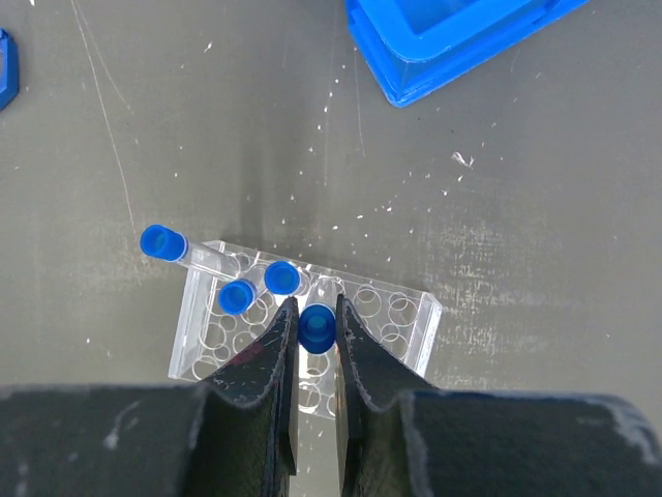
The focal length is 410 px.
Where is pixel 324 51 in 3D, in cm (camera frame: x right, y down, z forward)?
(-0.4, -11.5, 23.2)

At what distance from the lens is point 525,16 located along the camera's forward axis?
19.7 cm

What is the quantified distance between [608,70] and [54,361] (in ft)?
1.239

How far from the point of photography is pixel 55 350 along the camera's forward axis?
26.2 cm

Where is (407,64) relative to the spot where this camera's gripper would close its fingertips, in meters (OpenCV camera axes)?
(0.035, -0.098, 0.018)

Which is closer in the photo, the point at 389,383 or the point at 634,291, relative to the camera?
the point at 389,383

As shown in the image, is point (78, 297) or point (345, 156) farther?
point (78, 297)

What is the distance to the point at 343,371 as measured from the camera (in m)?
0.090

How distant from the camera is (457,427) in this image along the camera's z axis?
32mm

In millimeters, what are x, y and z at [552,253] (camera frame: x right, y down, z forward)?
(127, 1, 231)

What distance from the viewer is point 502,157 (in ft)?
0.750

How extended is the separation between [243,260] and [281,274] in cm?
9.1

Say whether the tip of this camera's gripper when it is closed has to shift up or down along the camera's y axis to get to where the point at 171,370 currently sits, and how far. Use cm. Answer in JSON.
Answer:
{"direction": "down", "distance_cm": 5.5}

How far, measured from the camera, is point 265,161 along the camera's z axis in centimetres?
24.0

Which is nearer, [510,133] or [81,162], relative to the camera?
[510,133]

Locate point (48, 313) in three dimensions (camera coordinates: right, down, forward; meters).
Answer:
(-0.183, 0.040, 0.260)

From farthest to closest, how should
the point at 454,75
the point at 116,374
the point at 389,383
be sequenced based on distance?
the point at 116,374, the point at 454,75, the point at 389,383

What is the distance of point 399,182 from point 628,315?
152 millimetres

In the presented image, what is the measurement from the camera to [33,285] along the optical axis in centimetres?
25.9

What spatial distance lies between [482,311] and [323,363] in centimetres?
10.0

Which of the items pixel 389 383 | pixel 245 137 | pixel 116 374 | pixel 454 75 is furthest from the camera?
pixel 116 374

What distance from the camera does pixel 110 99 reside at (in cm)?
24.4

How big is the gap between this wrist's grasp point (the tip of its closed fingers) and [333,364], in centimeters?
11.0

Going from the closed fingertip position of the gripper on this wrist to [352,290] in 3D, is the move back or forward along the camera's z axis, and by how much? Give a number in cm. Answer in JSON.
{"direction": "forward", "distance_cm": 9.3}

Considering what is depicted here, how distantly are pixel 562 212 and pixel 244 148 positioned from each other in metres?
0.187

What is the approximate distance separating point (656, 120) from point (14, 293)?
39.9cm

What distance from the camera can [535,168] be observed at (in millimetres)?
228
